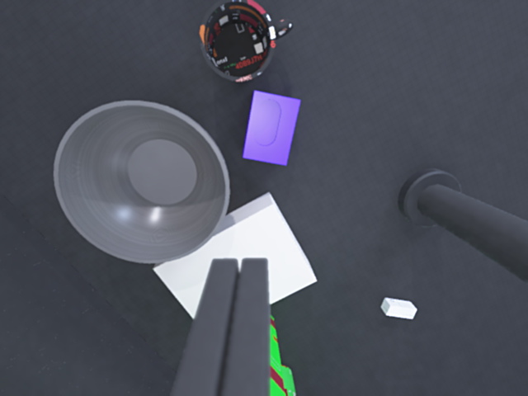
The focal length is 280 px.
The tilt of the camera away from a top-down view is 19 degrees.
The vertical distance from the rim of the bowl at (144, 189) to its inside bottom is 0.08 metres.
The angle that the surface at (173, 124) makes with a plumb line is 37 degrees.
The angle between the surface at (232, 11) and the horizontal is 87 degrees.
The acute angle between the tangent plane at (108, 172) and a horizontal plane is 46 degrees.
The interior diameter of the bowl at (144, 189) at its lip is 0.18 metres.
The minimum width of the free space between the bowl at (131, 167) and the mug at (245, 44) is 0.05 metres.
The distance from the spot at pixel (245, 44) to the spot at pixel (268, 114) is 0.09 metres.
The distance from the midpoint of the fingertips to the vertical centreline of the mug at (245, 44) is 0.11 metres.
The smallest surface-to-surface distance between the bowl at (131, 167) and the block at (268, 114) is 0.03 metres.
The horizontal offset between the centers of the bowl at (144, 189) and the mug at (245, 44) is 0.19 metres.
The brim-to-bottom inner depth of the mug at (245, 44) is 0.07 metres.
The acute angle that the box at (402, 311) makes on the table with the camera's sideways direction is 13 degrees.
